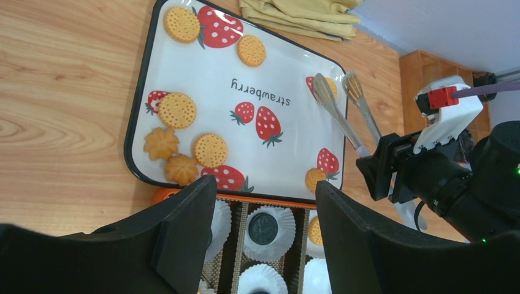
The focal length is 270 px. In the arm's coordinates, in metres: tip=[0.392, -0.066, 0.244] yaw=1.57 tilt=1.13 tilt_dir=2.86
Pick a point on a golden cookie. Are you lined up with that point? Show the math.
Golden cookie: pixel (331, 86)
Where the gripper would land, going straight down: (176, 190)
Offset right in the picture ≈ 0.258 m
Offset up in the picture ≈ 0.197 m
Picture right, in the arm's axes = (cos(yaw), sin(yaw)) = (cos(1.57), sin(1.57)) = (0.001, 1.000)
Picture up, in the arm's axes = (-sin(yaw), cos(yaw)) = (-1.000, 0.001)
Move = offset right · picture right + offset up · picture up = 0.258 · (0.001, 1.000) + 0.197 · (-1.000, 0.001) = (-0.197, 0.258) m
Goal = tip + move = (0.392, -0.066) + (-0.197, 0.258) = (0.195, 0.192) m
Length of the move = √((-0.197)² + 0.258²) = 0.325 m
Lined up (within 0.02 m)? 0.325 ≥ 0.02, so no
